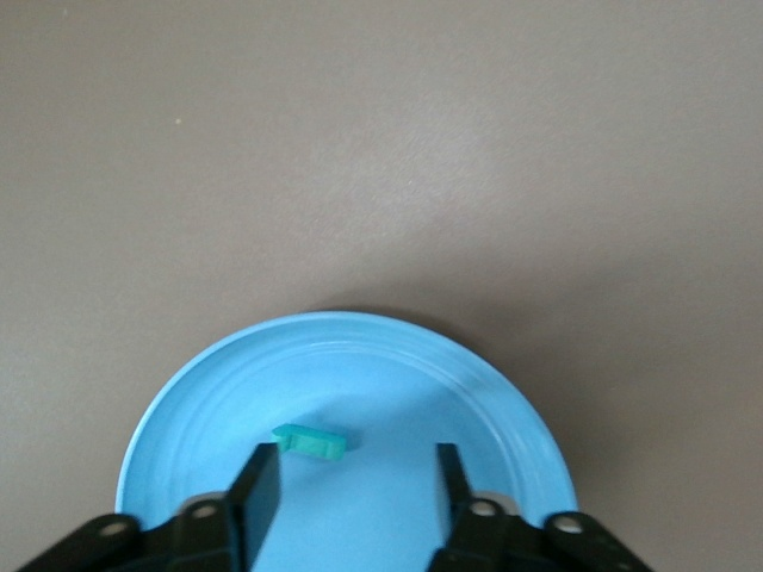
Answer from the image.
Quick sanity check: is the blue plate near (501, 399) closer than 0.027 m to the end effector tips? no
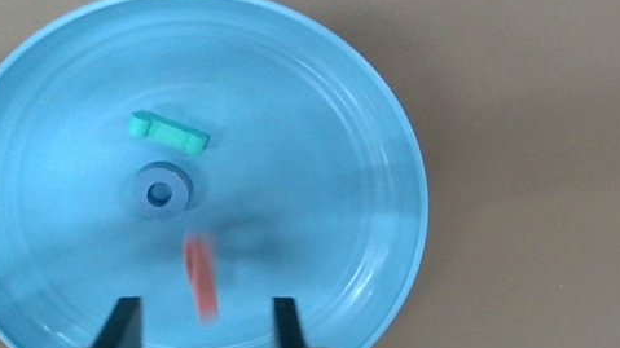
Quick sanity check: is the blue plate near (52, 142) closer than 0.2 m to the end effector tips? yes
